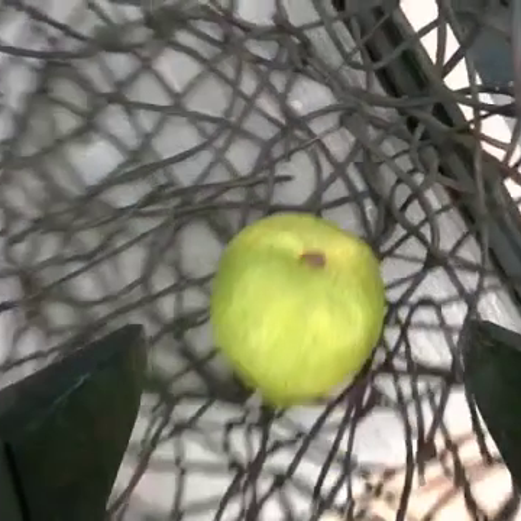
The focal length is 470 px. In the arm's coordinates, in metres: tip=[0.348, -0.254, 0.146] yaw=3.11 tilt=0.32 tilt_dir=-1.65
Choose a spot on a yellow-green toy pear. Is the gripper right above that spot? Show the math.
Yellow-green toy pear: pixel (297, 307)
Going straight down, the gripper lands at: (281, 301)
Error right in the picture ≈ 0.006 m
Error up in the picture ≈ -0.002 m
Picture right, in the arm's axes = (cos(yaw), sin(yaw)) = (cos(3.11), sin(3.11)) = (-1.000, 0.032)
Picture up, in the arm's axes = (-sin(yaw), cos(yaw)) = (-0.032, -1.000)
Move = error right · picture right + error up · picture up = 0.006 · (-1.000, 0.032) + (-0.002) · (-0.032, -1.000) = (-0.006, 0.002) m
Target = tip + move = (0.348, -0.254) + (-0.006, 0.002) = (0.342, -0.252) m
Distance to move = √((-0.006)² + 0.002²) = 0.006 m
Lined up (within 0.02 m)? 0.006 < 0.02, so yes
